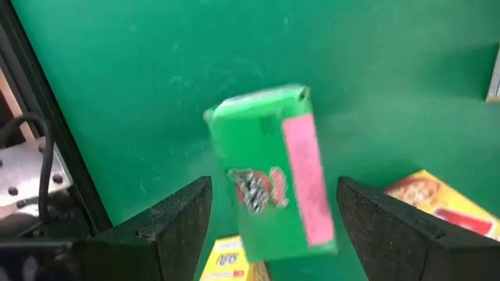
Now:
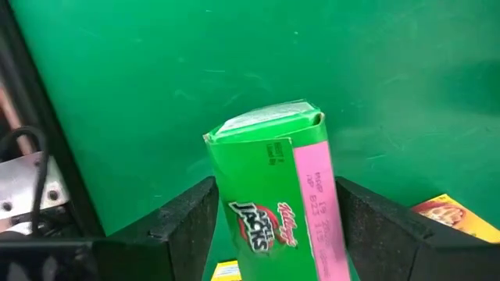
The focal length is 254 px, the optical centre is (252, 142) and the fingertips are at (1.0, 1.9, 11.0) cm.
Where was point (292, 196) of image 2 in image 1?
[282, 163]
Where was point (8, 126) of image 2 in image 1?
[10, 112]
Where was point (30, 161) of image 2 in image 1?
[34, 147]
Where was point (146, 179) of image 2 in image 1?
[146, 162]
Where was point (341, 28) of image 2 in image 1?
[328, 15]
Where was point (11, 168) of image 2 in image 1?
[15, 154]
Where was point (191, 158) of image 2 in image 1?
[188, 141]
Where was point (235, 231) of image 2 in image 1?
[233, 197]
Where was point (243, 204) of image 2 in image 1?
[241, 170]
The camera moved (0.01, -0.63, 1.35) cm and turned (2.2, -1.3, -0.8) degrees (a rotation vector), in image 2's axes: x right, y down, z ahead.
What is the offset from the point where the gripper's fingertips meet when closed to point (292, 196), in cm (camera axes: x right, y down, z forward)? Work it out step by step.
Match in image 1: (282, 163)
Lens distortion: small
With the camera's turn undone = (282, 163) rotated by (-2.2, 1.3, 0.8) degrees = (288, 173)
Shift in y = 173 - 196 = -23 px
Pixels from centre = 173 - 142 = 31 px
Depth = (focal length * move down - pixels from centre * move ahead) / shift = (254 * (-0.63) - 31 * 1.35) / (-23) = (-160.02 - 41.85) / (-23) = -201.87 / (-23) = 8.8 cm
Right of the camera = (x - centre x) * depth / focal length = (292 - 252) * 8.8 / 254 = 1.4 cm
Down from the camera = (y - centre y) * depth / focal length = (196 - 142) * 8.8 / 254 = 1.9 cm
Offset = (right, down, depth) - fingertips = (1.4, 1.9, 8.8) - (1.0, 1.9, 11.0) = (0.4, 0.0, -2.2) cm
Between the fingers? yes
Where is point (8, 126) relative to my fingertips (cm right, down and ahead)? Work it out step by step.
Match in image 1: (10, 112)
Lens distortion: small
With the camera's turn undone = (10, 112) rotated by (-2.2, 1.3, 0.8) degrees = (22, 119)
Shift in x = 22 - 8 = 14 px
Pixels from centre = 22 - 252 = -230 px
Depth = (focal length * move right - pixels from centre * move ahead) / shift = (254 * 0.01 - (-230) * 1.35) / 14 = (2.54 - (-310.5)) / 14 = 313.04 / 14 = 22.4 cm
Right of the camera ≈ -21.8 cm
Down from the camera ≈ -1.5 cm
Offset = (right, down, depth) - fingertips = (-21.8, -1.5, 22.4) - (1.0, 1.9, 11.0) = (-22.8, -3.4, 11.4) cm
Between the fingers? no
